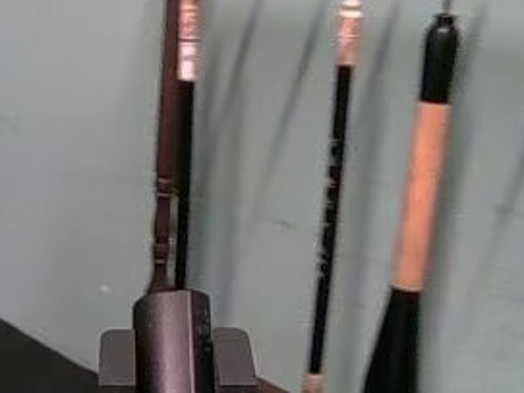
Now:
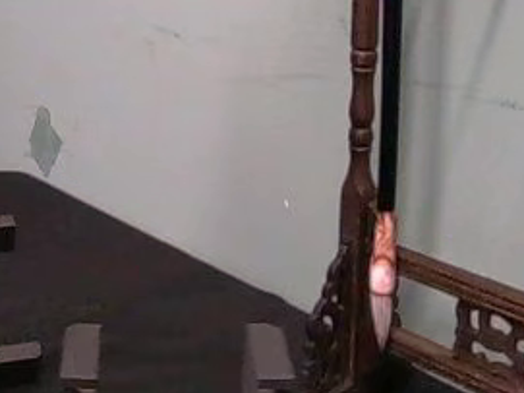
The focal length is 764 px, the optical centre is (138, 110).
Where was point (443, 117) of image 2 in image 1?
[235, 228]
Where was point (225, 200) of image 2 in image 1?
[51, 281]
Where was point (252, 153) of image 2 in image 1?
[77, 241]
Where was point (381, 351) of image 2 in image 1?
out of view
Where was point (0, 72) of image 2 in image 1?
out of view
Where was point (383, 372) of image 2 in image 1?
out of view
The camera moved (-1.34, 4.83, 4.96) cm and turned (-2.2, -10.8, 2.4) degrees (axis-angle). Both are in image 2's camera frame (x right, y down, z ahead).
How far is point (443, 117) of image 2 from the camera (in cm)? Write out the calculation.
Same point in image 1: (235, 228)
Lens distortion: small
Without the rotation = (235, 228) rotated by (2.2, 10.8, -2.4) degrees = (390, 195)
Disparity in y = 195 - 117 = 78 px
Pixels from centre = 195 - 110 = 85 px
Depth = (focal length * move down - pixels from centre * move ahead) / disparity = (764 * 4.83 - 85 * 4.96) / 78 = (3690.12 - 421.6) / 78 = 3268.52 / 78 = 41.9 cm
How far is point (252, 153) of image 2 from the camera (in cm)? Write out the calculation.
Same point in image 1: (77, 241)
Lens distortion: small
Without the rotation = (77, 241) rotated by (2.2, 10.8, -2.4) degrees = (226, 211)
Disparity in y = 211 - 153 = 58 px
Pixels from centre = 211 - 110 = 101 px
Depth = (focal length * move down - pixels from centre * move ahead) / disparity = (764 * 4.83 - 101 * 4.96) / 58 = (3690.12 - 500.96) / 58 = 3189.16 / 58 = 55.0 cm
